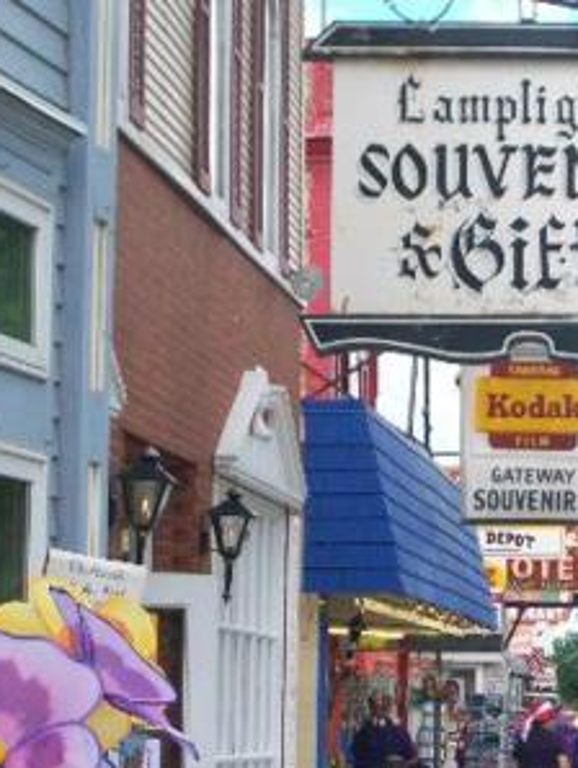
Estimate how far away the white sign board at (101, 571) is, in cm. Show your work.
Edge pixels: (43, 567), (146, 587)
Physical size ≈ 37.2 cm
Size in the image = √((146 - 43)² + (587 - 567)²) = 105 px
Focal length ≈ 2480 px
Depth = focal length × physical size / size in the image = 2480 × 37.2 / 105 = 878.6 cm
